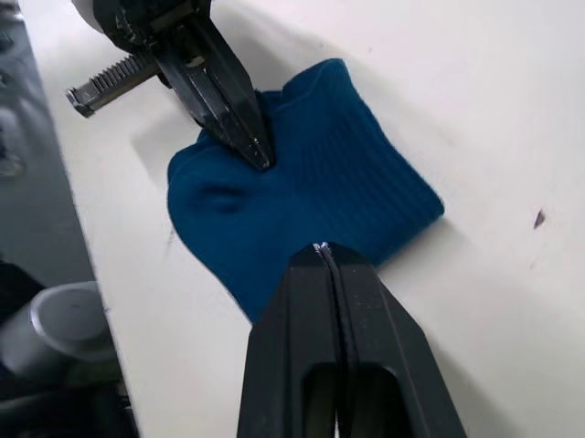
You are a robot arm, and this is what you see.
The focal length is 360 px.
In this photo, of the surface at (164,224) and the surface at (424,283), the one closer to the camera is the surface at (424,283).
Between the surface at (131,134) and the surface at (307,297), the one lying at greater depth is the surface at (131,134).
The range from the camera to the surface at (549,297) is 114 mm.
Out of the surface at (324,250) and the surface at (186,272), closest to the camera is the surface at (324,250).
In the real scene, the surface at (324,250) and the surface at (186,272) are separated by 83 mm, point to point.
